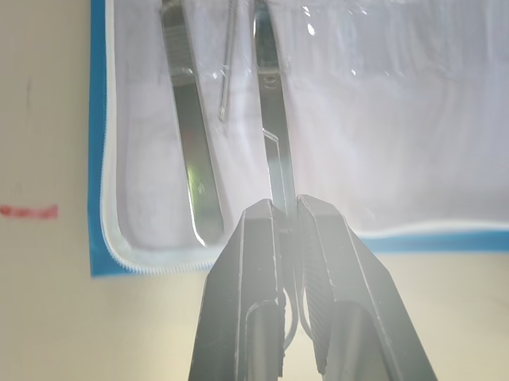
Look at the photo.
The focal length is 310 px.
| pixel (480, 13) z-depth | 13 cm |
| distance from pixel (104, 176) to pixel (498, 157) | 16 cm |
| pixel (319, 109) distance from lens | 13 cm |
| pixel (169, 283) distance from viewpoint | 12 cm |
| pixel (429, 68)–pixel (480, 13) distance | 3 cm |
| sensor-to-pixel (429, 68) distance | 13 cm |
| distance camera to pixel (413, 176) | 13 cm |
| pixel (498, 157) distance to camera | 13 cm |
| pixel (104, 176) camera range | 12 cm |
